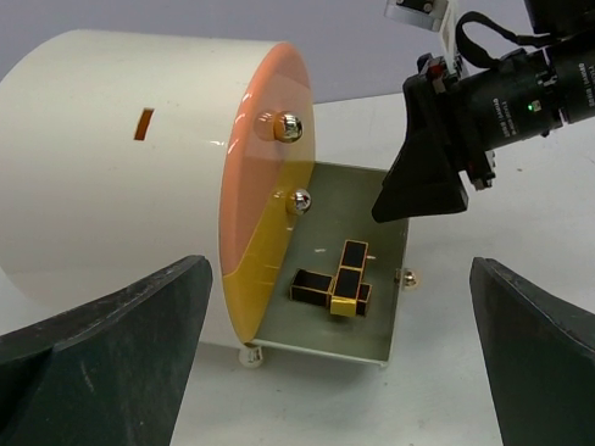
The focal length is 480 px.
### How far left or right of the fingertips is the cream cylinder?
12.7 centimetres to the left

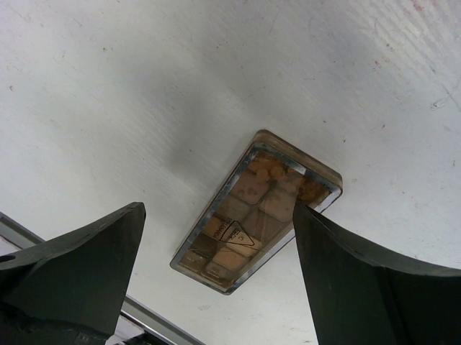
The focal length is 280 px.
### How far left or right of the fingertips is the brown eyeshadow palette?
1.4 centimetres to the right

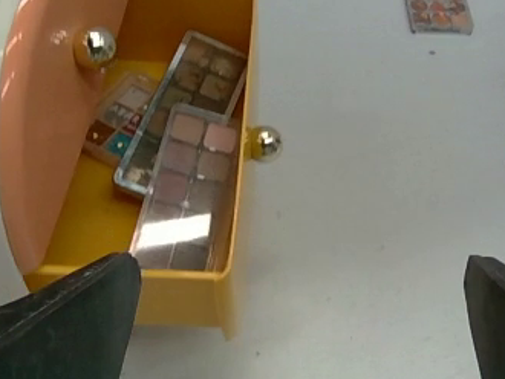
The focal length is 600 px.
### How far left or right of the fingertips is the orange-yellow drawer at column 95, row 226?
13.4 centimetres to the left

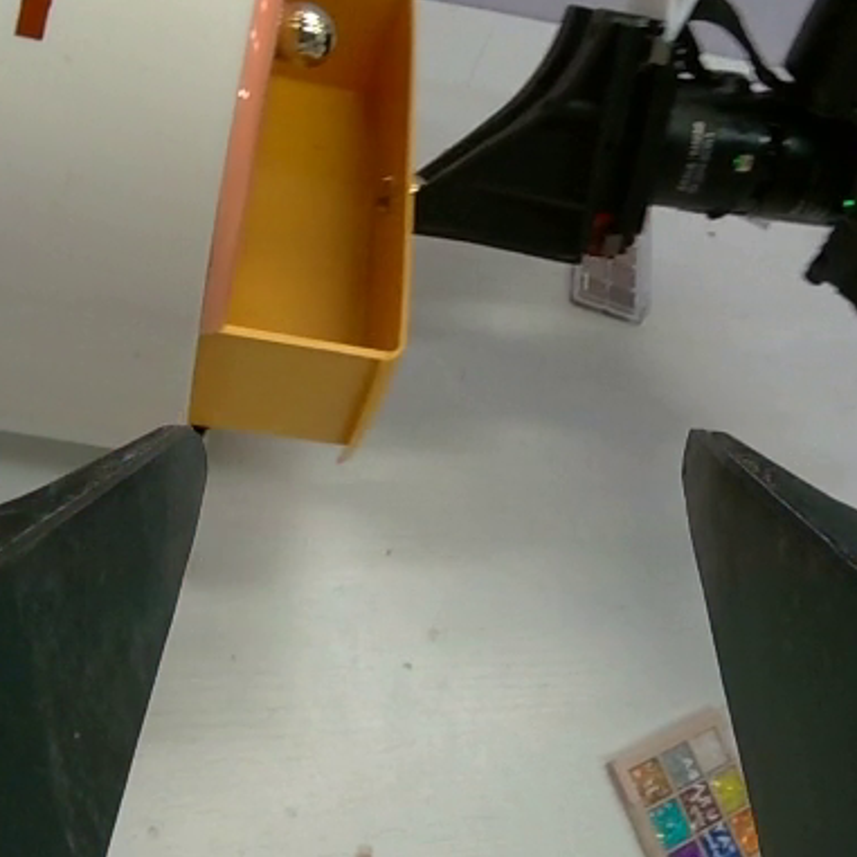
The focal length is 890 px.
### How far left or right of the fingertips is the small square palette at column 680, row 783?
10.6 centimetres to the right

